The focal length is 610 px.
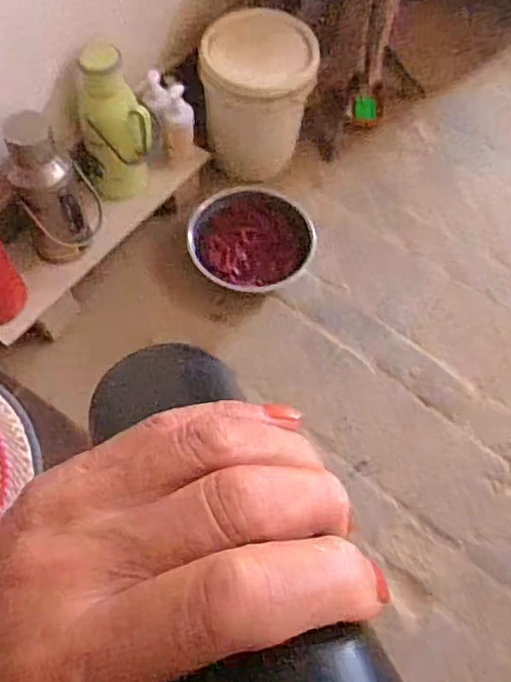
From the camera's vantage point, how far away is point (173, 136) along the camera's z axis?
155.3 centimetres

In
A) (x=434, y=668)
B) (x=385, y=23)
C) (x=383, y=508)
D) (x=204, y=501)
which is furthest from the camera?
(x=385, y=23)

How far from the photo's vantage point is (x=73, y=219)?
4.686ft

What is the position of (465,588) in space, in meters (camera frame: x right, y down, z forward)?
(0.460, 0.548, 1.403)

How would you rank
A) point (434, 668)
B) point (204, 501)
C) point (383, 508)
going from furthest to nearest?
point (383, 508) → point (434, 668) → point (204, 501)

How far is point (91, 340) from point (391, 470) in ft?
2.729

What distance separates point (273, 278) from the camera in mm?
1659

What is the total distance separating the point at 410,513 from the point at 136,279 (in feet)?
2.965

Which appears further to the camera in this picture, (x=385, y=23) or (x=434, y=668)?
(x=385, y=23)

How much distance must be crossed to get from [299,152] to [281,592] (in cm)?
169.2

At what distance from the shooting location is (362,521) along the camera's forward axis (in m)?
1.401

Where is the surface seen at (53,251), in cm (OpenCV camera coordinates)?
(-50.3, -22.3, 145.8)

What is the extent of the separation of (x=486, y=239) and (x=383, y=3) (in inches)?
27.64

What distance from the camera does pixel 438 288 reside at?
1.679 meters

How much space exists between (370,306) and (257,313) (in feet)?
1.065

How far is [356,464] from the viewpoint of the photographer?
152.5 cm

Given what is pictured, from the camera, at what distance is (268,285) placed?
5.466 feet

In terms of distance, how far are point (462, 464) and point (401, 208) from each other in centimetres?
74.5

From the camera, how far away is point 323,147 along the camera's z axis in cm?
173.9

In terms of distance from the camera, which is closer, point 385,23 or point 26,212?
point 26,212

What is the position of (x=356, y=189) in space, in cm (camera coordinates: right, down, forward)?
(28.9, -44.0, 178.4)

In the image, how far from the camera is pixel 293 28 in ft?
4.966
